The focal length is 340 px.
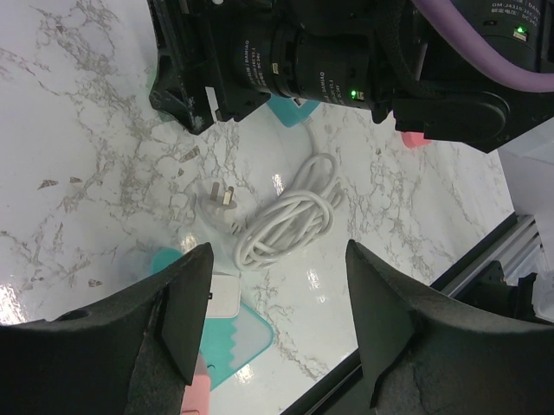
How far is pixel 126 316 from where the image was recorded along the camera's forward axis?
0.237 ft

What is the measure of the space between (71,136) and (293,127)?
0.24 metres

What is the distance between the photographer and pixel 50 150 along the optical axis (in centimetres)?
28.2

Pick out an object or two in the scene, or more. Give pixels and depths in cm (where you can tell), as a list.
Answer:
- white cable (289, 220)
- white cube (224, 298): 25.2 cm

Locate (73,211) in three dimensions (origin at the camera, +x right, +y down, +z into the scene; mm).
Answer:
(-178, 2, 287)

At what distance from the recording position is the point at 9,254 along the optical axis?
261 mm

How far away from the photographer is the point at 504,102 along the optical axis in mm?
158

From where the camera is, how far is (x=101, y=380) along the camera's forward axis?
0.06m

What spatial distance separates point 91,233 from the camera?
0.958 ft

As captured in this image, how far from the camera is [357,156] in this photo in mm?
476

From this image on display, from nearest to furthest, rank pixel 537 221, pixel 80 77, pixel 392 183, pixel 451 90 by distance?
pixel 451 90 → pixel 80 77 → pixel 392 183 → pixel 537 221

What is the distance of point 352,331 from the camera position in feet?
1.45

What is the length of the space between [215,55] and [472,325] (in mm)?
222

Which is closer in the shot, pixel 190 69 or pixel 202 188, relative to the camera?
pixel 190 69

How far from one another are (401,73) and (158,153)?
24.2 cm

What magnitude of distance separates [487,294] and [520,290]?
0.05m

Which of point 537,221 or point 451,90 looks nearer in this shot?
point 451,90

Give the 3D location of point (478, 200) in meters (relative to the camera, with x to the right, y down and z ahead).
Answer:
(0.372, -0.016, 0.639)
